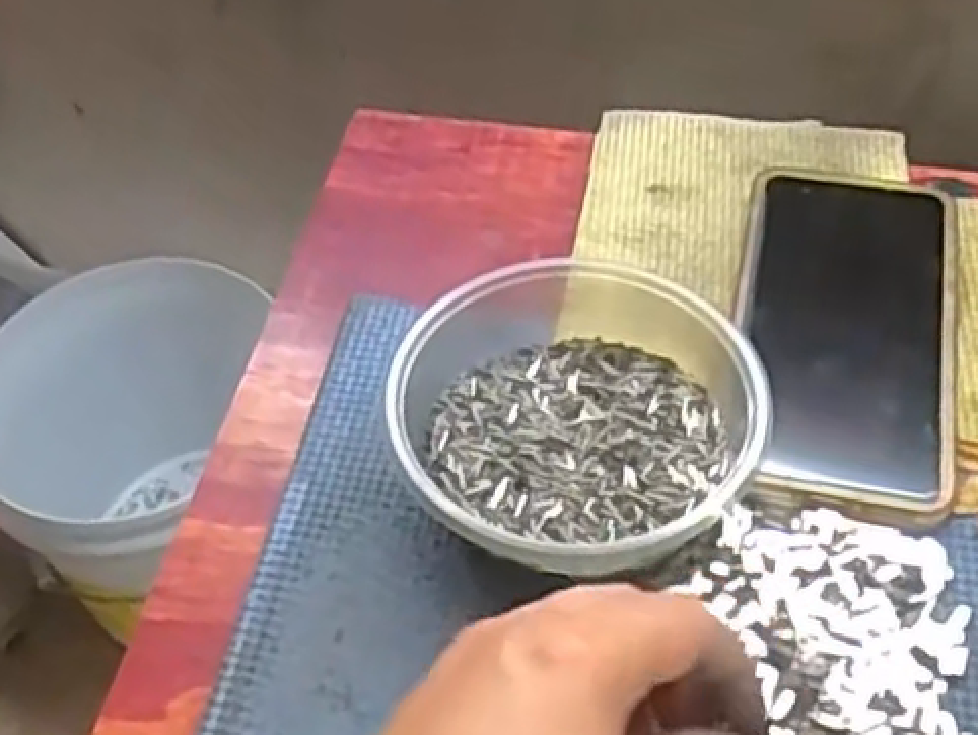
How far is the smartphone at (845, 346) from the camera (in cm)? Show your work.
Opposite edges: (854, 177), (854, 513)
True size across the line of sight ≈ 11.8 cm
Size in pixels = 513 - 177 = 336 px
Focal length ≈ 1190 px
Depth = focal length × true size / size in pixels = 1190 × 11.8 / 336 = 41.8 cm
